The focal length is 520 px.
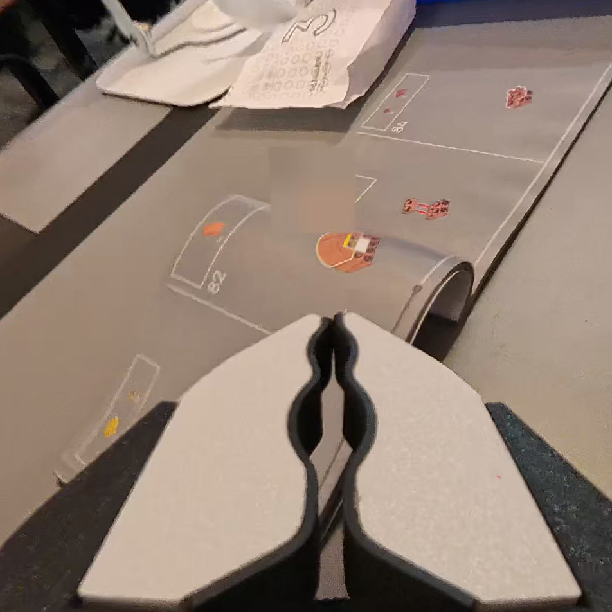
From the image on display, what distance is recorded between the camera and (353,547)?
2.65 inches

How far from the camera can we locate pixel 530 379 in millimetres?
192

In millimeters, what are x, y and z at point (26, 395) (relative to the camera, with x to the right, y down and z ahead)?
(-145, 50, 280)

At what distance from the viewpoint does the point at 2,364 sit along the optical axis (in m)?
0.302

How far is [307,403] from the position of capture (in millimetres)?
96

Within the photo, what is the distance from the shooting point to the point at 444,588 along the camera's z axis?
2.33 inches

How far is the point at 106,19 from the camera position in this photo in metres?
2.242

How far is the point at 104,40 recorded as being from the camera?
7.725 feet

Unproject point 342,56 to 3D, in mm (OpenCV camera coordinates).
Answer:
(25, -149, 338)

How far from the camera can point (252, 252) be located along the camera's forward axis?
0.231 meters

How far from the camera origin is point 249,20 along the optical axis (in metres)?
0.427
